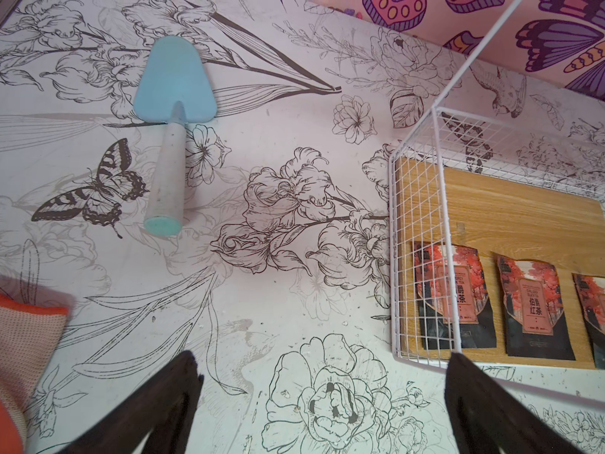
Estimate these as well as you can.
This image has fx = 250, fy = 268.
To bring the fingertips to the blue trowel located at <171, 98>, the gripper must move 14.7 centimetres to the left, 7.7 centimetres up and 21.0 centimetres forward.
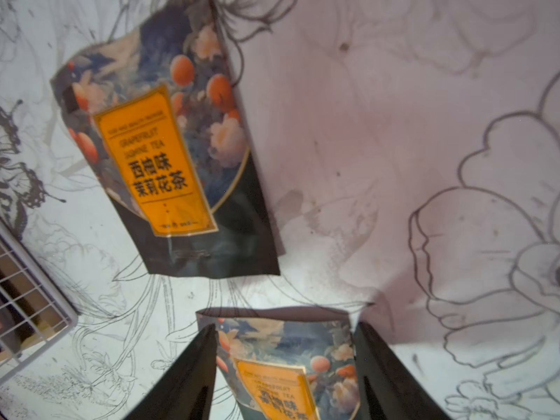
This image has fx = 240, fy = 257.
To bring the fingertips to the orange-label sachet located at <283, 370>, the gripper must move 0.2 centimetres to the left, 2.8 centimetres down and 0.5 centimetres forward.
